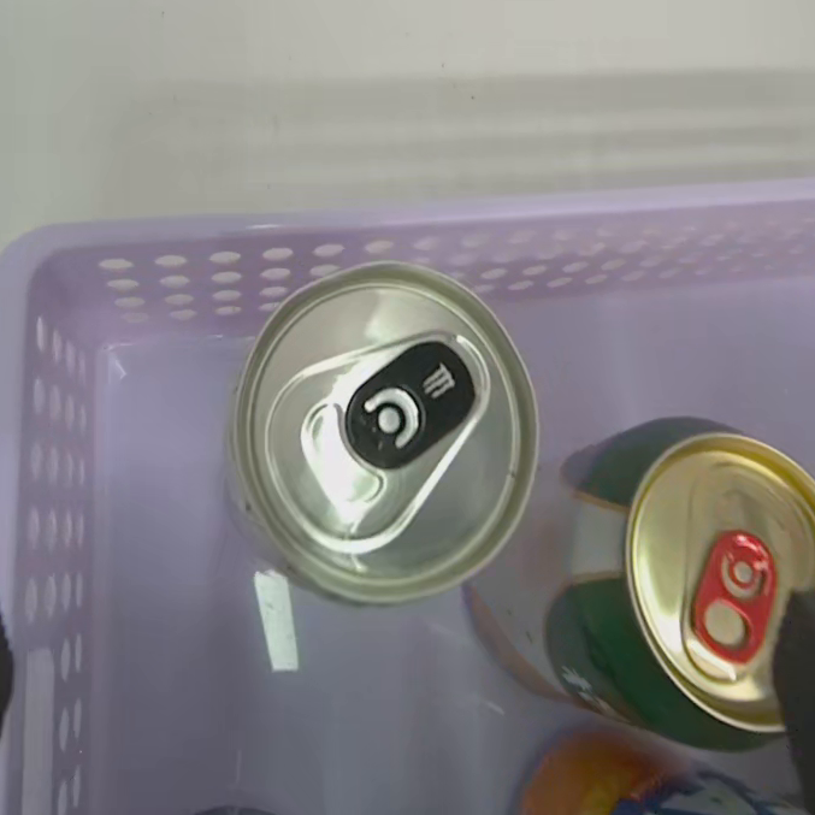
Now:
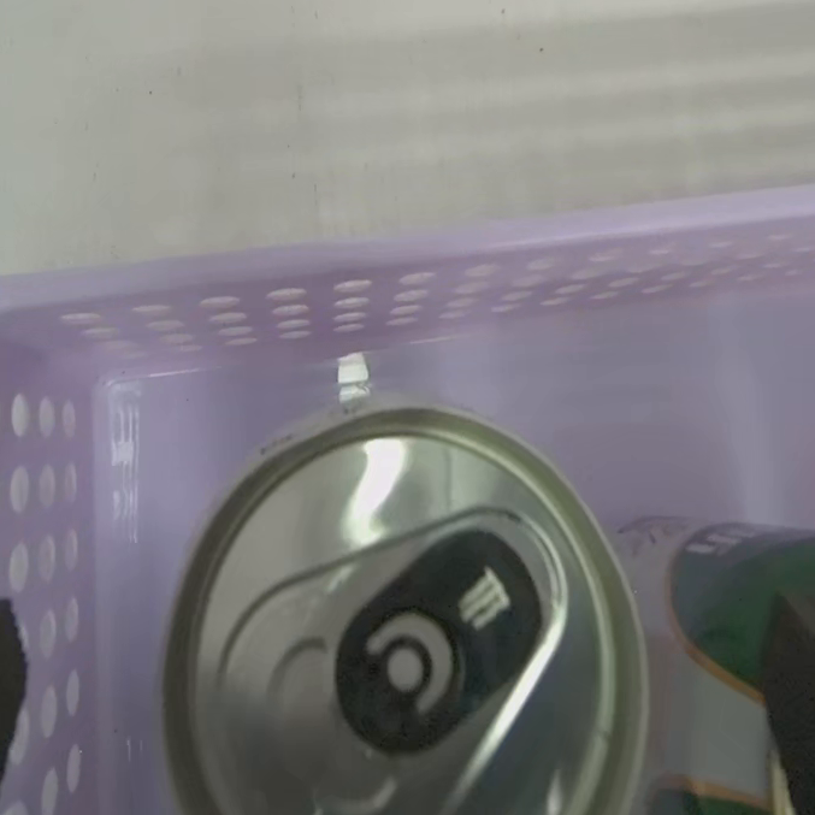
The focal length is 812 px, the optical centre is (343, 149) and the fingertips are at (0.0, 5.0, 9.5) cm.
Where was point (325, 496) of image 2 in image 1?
[336, 319]
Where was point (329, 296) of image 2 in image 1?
[308, 261]
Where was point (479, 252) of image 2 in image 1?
[428, 223]
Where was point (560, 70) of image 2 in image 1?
[488, 115]
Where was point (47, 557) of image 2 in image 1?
[68, 468]
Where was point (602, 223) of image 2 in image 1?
[519, 206]
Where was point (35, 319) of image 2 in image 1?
[82, 262]
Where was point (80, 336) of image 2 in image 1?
[105, 288]
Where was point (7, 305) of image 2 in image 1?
[66, 245]
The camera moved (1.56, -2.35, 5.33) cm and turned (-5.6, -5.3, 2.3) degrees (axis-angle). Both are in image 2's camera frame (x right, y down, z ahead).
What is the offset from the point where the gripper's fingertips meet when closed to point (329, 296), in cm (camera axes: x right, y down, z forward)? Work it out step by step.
Match in image 1: (308, 261)
Lens distortion: small
With the camera's turn undone = (308, 261) rotated by (5.6, 5.3, -2.3) degrees = (386, 181)
Disparity in y = 181 - 296 = -115 px
Pixels from centre = 181 - 149 = 32 px
Depth = (focal length * move down - pixels from centre * move ahead) / disparity = (812 * (-2.35) - 32 * 5.33) / (-115) = (-1908.2 - 170.56) / (-115) = -2078.76 / (-115) = 18.1 cm
Right of the camera: about -0.3 cm
Down from the camera: about 3.1 cm
Offset = (right, down, depth) - fingertips = (-0.3, 3.1, 18.1) - (0.0, 5.0, 9.5) = (-0.3, -1.9, 8.6) cm
Between the fingers? no
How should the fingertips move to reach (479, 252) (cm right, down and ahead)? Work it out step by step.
Match in image 1: (428, 223)
Lens distortion: small
With the camera's turn undone = (428, 223) rotated by (5.6, 5.3, -2.3) degrees = (506, 139)
Disparity in y = 139 - 252 = -113 px
Pixels from centre = 139 - 149 = -10 px
Depth = (focal length * move down - pixels from centre * move ahead) / disparity = (812 * (-2.35) - (-10) * 5.33) / (-113) = (-1908.2 - (-53.3)) / (-113) = -1854.9 / (-113) = 16.4 cm
Right of the camera: about 2.8 cm
Down from the camera: about 1.9 cm
Offset = (right, down, depth) - fingertips = (2.8, 1.9, 16.4) - (0.0, 5.0, 9.5) = (2.8, -3.1, 6.9) cm
Between the fingers? no
